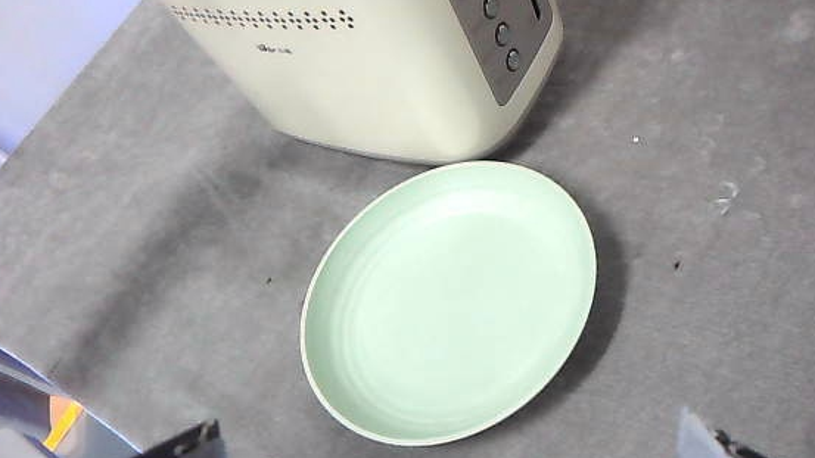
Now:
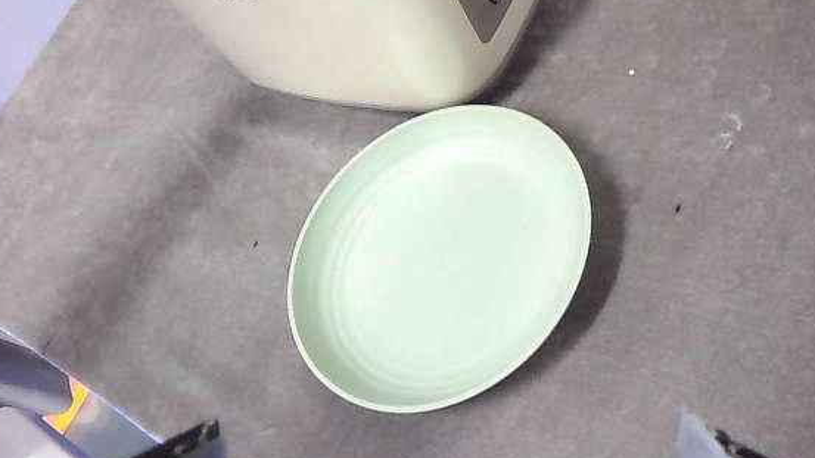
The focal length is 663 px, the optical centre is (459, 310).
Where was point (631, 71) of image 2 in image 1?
[635, 138]
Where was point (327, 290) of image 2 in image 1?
[339, 327]
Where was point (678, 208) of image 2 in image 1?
[677, 265]
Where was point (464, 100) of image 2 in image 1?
[479, 157]
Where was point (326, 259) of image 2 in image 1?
[339, 297]
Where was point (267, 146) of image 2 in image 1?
[286, 189]
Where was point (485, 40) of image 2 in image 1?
[501, 103]
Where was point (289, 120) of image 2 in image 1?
[308, 165]
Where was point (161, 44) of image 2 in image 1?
[186, 89]
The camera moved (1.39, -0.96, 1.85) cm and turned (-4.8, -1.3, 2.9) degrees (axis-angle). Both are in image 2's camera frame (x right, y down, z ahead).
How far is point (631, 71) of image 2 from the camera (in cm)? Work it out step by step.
Same point in image 1: (635, 138)
Lens distortion: small
Without the rotation = (635, 138) rotated by (4.8, 1.3, -2.9) degrees = (645, 67)
Parallax in x = 645 - 631 = 14 px
Pixels from centre = 645 - 459 = 186 px
Depth = (focal length * move right - pixels from centre * move ahead) / parallax = (663 * 1.39 - 186 * 1.85) / 14 = (921.57 - 344.1) / 14 = 577.47 / 14 = 41.2 cm
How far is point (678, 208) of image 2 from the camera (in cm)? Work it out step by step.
Same point in image 1: (677, 265)
Lens distortion: small
Without the rotation = (677, 265) rotated by (4.8, 1.3, -2.9) degrees = (692, 197)
Parallax in x = 692 - 678 = 14 px
Pixels from centre = 692 - 459 = 233 px
Depth = (focal length * move right - pixels from centre * move ahead) / parallax = (663 * 1.39 - 233 * 1.85) / 14 = (921.57 - 431.05) / 14 = 490.52 / 14 = 35.0 cm
